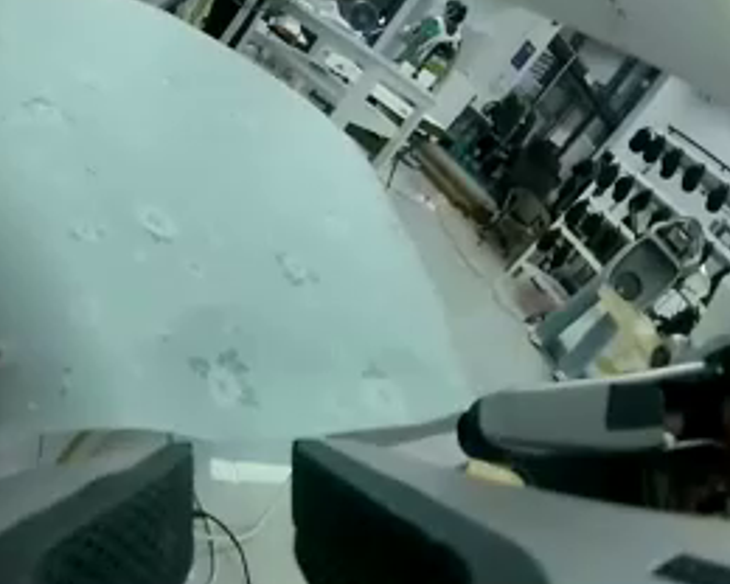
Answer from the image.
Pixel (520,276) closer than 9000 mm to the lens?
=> Yes
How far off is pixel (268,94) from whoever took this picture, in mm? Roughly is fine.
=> 454 mm
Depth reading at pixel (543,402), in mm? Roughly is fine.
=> 178 mm
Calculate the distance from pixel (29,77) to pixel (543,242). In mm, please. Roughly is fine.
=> 4225 mm
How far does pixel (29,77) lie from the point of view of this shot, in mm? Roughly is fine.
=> 161 mm
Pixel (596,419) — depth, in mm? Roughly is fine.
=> 170 mm
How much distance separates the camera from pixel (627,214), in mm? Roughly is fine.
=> 3489 mm
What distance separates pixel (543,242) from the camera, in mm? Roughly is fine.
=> 3953 mm
